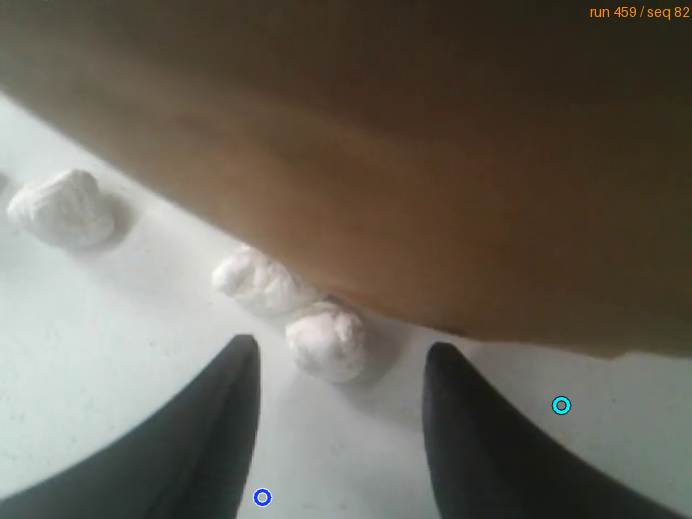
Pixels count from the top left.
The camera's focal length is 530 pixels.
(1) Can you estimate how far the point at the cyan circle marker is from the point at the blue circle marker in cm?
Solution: 7.5 cm
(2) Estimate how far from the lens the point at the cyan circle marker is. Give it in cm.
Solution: 13.0 cm
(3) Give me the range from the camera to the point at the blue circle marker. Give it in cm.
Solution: 12.8 cm
